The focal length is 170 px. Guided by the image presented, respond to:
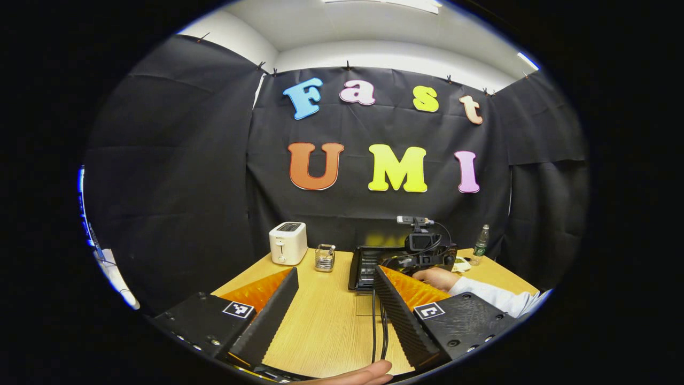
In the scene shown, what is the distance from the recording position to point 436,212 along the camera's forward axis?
2.646 ft

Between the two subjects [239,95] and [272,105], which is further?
[272,105]

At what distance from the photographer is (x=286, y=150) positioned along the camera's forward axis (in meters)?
0.886

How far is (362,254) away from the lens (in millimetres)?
433

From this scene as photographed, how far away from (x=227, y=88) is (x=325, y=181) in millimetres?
840

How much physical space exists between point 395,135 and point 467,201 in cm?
60.1

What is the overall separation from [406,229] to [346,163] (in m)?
0.498

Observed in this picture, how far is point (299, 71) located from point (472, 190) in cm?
141.5

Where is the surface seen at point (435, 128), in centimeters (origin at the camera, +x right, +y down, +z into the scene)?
(58.4, -46.6, 84.4)

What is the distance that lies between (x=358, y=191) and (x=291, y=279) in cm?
75.9

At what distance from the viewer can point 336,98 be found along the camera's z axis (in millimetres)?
874

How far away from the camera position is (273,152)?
2.880ft

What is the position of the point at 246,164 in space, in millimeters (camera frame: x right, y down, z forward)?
(-529, -202, 854)

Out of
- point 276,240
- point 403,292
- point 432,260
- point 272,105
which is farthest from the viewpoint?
point 272,105

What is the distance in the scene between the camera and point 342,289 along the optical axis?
46.5cm

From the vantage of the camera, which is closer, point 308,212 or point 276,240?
point 276,240

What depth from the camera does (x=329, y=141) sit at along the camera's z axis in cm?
89.2

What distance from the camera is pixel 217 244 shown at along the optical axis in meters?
0.668

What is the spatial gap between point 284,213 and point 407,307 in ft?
2.895

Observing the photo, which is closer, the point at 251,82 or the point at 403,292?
the point at 403,292

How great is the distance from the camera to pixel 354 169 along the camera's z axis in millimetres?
870

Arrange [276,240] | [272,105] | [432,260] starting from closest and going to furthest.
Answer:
[432,260] → [276,240] → [272,105]

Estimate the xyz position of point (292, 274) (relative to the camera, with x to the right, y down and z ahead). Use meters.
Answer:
(-0.040, 0.076, 0.129)
